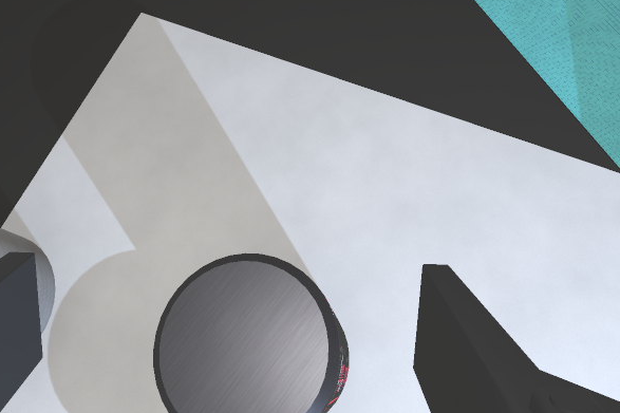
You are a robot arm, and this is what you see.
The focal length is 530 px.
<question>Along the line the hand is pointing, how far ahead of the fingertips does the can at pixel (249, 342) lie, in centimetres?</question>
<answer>about 8.4 cm</answer>
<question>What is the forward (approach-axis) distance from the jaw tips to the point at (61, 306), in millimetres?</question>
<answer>about 207 mm</answer>
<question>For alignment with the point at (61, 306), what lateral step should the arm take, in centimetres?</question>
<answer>13.0 cm left</answer>
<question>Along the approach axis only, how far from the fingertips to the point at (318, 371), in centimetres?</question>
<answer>about 7.5 cm</answer>
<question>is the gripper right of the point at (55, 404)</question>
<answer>yep</answer>
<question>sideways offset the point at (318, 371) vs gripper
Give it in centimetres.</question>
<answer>2.4 cm right</answer>
